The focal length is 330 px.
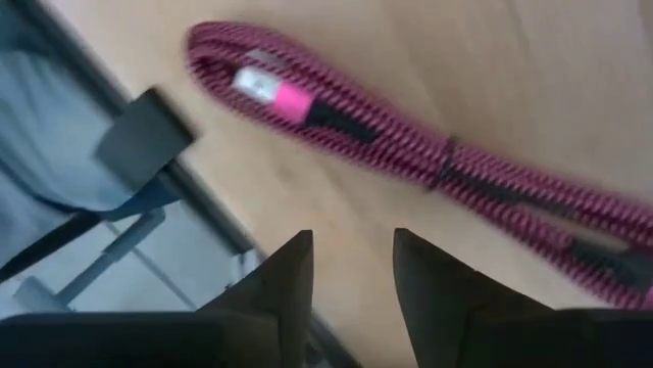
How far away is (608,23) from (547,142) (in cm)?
3.2

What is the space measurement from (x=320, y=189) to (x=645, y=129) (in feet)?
0.33

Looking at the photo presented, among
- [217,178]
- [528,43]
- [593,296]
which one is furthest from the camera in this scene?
[217,178]

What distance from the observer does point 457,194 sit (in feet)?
0.34

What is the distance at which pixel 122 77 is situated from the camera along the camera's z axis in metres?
0.14

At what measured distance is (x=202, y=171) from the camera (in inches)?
6.10

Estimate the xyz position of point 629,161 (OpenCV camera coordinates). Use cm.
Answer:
(8.6, -0.7, 9.3)

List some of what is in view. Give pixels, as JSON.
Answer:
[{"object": "pink braided USB cable", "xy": [408, 143]}]

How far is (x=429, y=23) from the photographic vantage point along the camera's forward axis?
0.298 feet

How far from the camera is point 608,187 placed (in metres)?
0.10

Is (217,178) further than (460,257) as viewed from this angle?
Yes

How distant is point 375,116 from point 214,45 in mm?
54

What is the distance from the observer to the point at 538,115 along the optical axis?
0.309ft

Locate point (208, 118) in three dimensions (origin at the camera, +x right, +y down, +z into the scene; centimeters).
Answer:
(-4.7, -2.8, 13.6)

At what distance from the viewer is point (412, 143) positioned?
0.10m

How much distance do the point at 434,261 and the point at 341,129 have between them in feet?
0.15

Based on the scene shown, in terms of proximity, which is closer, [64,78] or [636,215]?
[636,215]

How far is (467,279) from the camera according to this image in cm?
7.1
